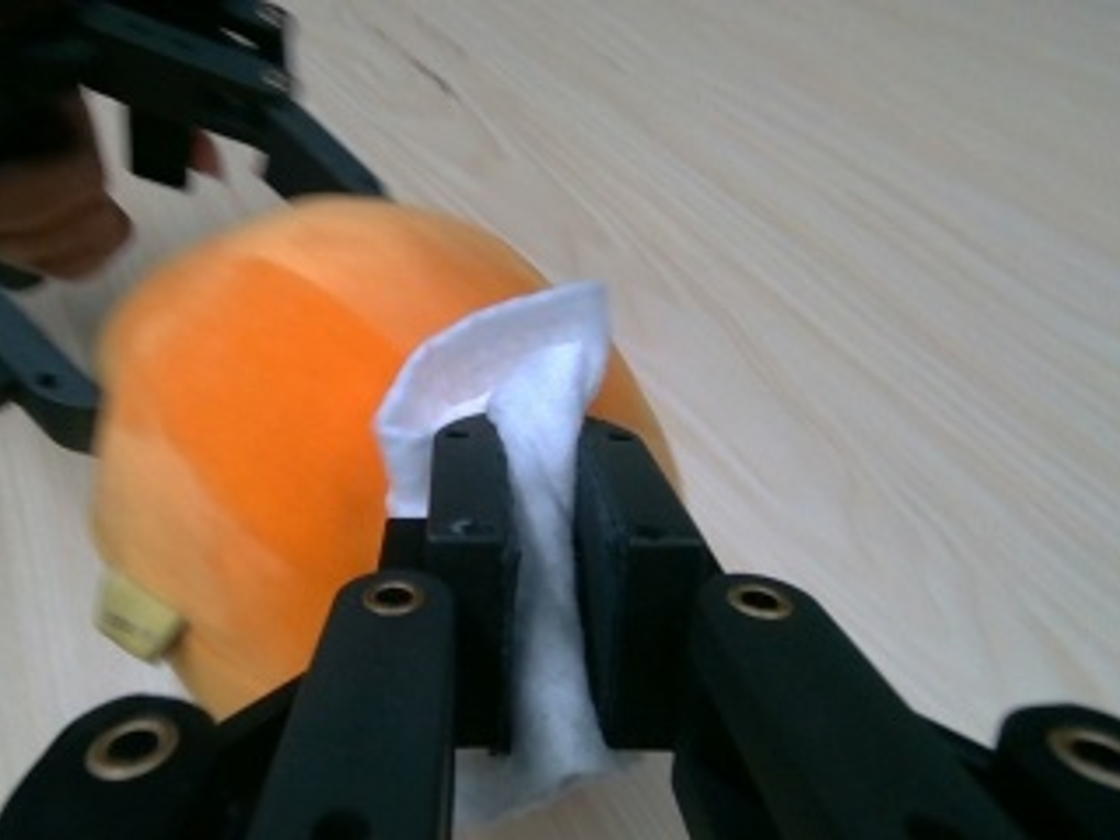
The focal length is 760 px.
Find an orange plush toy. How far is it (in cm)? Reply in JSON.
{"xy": [260, 341], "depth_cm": 11.6}
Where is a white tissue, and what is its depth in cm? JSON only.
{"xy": [509, 365], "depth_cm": 11.5}
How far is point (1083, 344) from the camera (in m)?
0.248
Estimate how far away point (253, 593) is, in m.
0.103
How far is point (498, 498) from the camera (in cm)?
7.9
